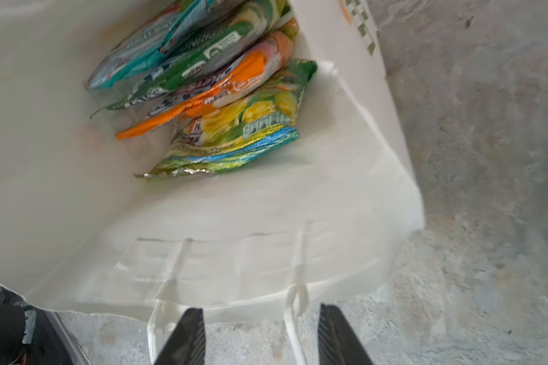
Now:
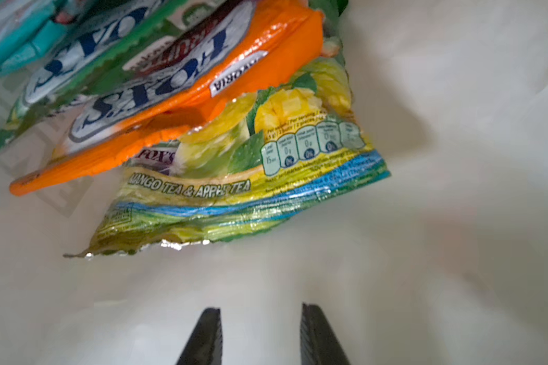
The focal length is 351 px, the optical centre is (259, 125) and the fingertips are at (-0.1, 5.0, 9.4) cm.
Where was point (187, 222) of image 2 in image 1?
[199, 163]
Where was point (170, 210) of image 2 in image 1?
[191, 158]
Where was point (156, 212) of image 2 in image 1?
[184, 159]
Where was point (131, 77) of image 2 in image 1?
[183, 82]
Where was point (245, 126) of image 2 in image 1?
[237, 118]
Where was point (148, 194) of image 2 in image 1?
[182, 152]
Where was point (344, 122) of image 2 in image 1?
[283, 114]
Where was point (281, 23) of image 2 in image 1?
[254, 65]
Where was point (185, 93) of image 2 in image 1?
[205, 94]
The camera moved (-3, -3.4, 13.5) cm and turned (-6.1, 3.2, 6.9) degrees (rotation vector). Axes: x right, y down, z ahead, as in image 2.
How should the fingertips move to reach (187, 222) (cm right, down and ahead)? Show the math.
In image 1: (199, 163)
Lens distortion: small
Without the rotation = (199, 163) rotated by (6.1, -3.2, -6.9) degrees = (182, 134)
Parallax in y = 134 - 222 = -88 px
Pixels from centre = 134 - 125 = 9 px
Depth = (focal length · move down - pixels from centre · move ahead) / parallax = (351 · (-3.4) - 9 · 13.5) / (-88) = (-1193.4 - 121.5) / (-88) = -1314.9 / (-88) = 14.9 cm
Right of the camera ≈ -3.0 cm
Down from the camera ≈ 3.8 cm
Offset = (right, down, depth) - fingertips = (-3.0, 3.8, 14.9) - (-0.1, 5.0, 9.4) = (-2.9, -1.2, 5.5) cm
Between the fingers? no
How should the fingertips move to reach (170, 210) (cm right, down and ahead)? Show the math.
In image 1: (191, 158)
Lens distortion: small
Without the rotation = (191, 158) rotated by (6.1, -3.2, -6.9) degrees = (173, 130)
Parallax in y = 130 - 210 = -80 px
Pixels from centre = 130 - 125 = 5 px
Depth = (focal length · move down - pixels from centre · move ahead) / parallax = (351 · (-3.4) - 5 · 13.5) / (-80) = (-1193.4 - 67.5) / (-80) = -1260.9 / (-80) = 15.8 cm
Right of the camera ≈ -4.0 cm
Down from the camera ≈ 3.5 cm
Offset = (right, down, depth) - fingertips = (-4.0, 3.5, 15.8) - (-0.1, 5.0, 9.4) = (-3.9, -1.5, 6.4) cm
Between the fingers? no
